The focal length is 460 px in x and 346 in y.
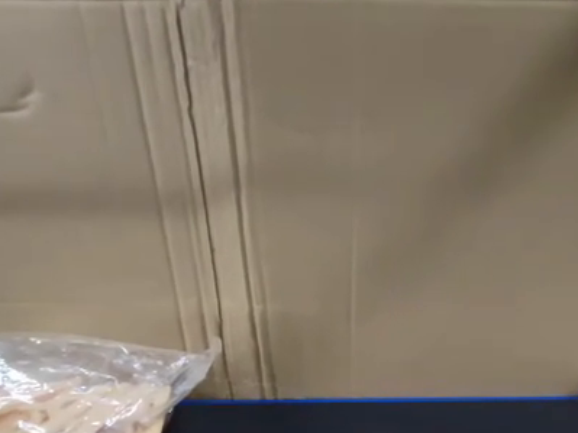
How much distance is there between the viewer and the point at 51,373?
429mm

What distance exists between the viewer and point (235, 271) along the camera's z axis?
414 mm

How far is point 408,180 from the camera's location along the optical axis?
0.38 meters

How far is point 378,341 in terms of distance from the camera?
0.41 metres

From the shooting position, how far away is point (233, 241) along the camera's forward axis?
0.41 m

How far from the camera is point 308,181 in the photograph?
0.39 m

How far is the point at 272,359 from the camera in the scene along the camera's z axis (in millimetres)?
419

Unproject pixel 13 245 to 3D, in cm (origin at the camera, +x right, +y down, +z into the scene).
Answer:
(-23.7, 4.1, 45.5)

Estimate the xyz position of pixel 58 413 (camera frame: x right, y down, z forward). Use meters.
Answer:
(-0.189, 0.211, 0.365)

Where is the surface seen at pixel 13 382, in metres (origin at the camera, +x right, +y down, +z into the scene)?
(-0.213, 0.171, 0.362)

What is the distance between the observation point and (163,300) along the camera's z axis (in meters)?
0.44

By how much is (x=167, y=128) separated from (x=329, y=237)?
0.17 meters

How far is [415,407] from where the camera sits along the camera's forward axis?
1.402 feet
